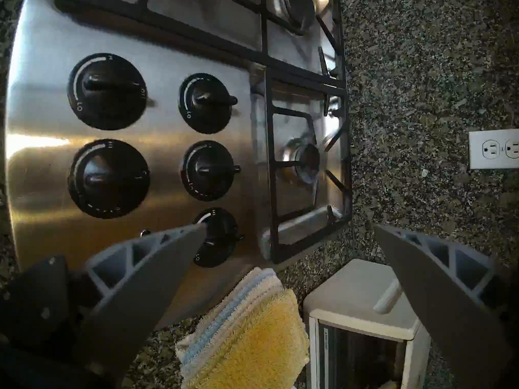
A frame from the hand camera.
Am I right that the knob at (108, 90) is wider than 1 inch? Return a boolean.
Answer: true
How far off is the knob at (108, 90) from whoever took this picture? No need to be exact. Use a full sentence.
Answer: Seen from the camera, the knob at (108, 90) lies at a depth of 20 centimetres.
